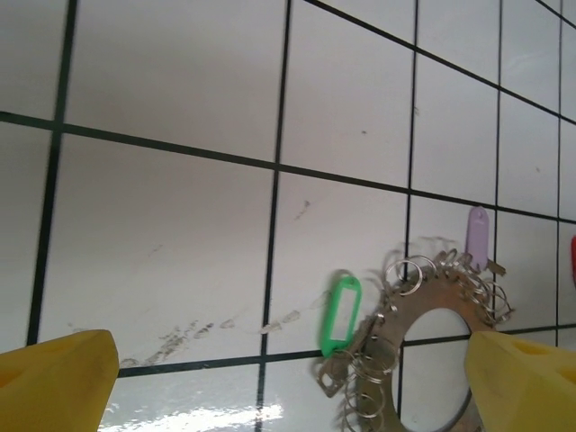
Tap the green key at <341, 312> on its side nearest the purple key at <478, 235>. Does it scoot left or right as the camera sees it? left
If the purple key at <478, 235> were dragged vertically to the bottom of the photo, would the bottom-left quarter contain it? no
